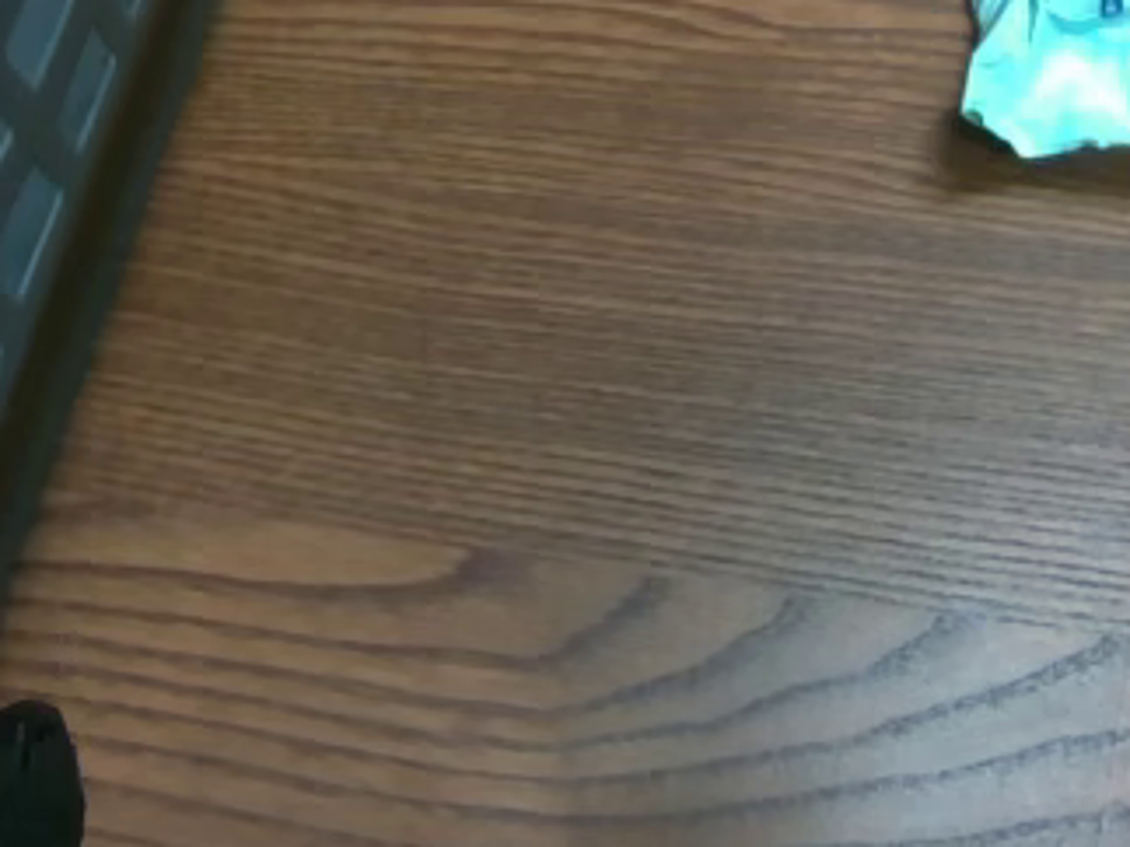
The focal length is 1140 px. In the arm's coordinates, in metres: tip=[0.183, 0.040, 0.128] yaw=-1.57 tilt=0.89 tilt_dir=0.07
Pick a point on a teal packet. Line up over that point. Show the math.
Teal packet: pixel (1128, 54)
Spot straight below the gripper: (706, 837)
Gap right in the image ≈ 0.096 m
Gap up in the image ≈ 0.159 m
Image right, in the arm's axes = (cos(yaw), sin(yaw)) = (cos(-1.57), sin(-1.57)) = (0.001, -1.000)
Image up, in the arm's axes = (-sin(yaw), cos(yaw)) = (1.000, 0.001)
Move = gap right × image right + gap up × image up = 0.096 × (0.001, -1.000) + 0.159 × (1.000, 0.001) = (0.159, -0.096) m
Goal = tip + move = (0.183, 0.040) + (0.159, -0.096) = (0.342, -0.056) m
Length of the move = √(0.159² + (-0.096)²) = 0.186 m
Lined up before the move (within 0.02 m)? 0.186 ≥ 0.02, so no
